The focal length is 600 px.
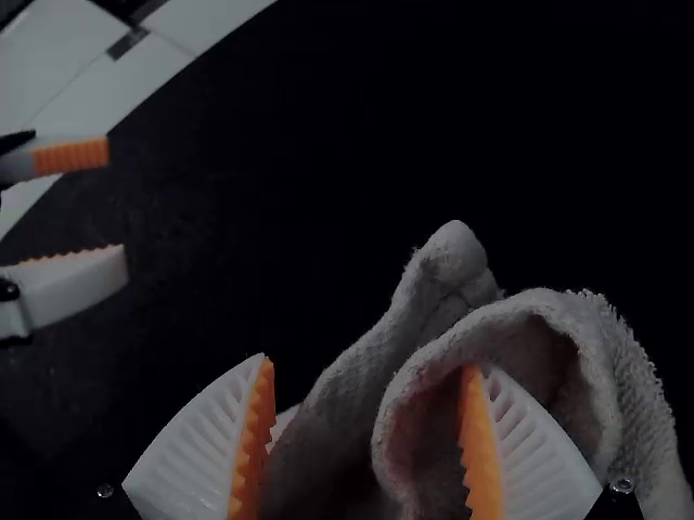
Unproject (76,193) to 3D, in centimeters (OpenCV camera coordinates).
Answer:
(-19.9, -5.6, 38.3)

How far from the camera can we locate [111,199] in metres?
0.362

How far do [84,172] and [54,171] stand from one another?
0.168m

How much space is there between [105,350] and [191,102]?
186 millimetres

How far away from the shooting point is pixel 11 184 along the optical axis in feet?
0.754

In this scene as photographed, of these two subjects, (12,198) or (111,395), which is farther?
(12,198)

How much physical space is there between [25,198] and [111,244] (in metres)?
0.147

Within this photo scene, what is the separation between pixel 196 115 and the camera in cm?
37.7

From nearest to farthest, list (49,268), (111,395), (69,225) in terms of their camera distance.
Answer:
(49,268) → (111,395) → (69,225)

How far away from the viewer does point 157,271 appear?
0.313 m

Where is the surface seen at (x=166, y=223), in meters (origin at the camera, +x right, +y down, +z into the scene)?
(-0.108, -0.027, 0.330)

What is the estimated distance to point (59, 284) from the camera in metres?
0.159

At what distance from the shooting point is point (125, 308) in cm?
30.7

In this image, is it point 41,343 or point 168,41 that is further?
point 168,41

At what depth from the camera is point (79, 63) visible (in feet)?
1.773

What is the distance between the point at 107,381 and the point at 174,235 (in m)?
0.091

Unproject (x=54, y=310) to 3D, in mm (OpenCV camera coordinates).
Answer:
(-91, 12, 161)

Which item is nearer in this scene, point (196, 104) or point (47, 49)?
point (196, 104)

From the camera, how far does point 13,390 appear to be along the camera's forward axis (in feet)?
1.011

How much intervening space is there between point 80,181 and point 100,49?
0.778ft

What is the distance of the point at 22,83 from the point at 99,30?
0.406ft

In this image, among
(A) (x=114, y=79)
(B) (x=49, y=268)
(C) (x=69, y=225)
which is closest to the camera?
(B) (x=49, y=268)

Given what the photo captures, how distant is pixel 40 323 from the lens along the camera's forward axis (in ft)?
0.527
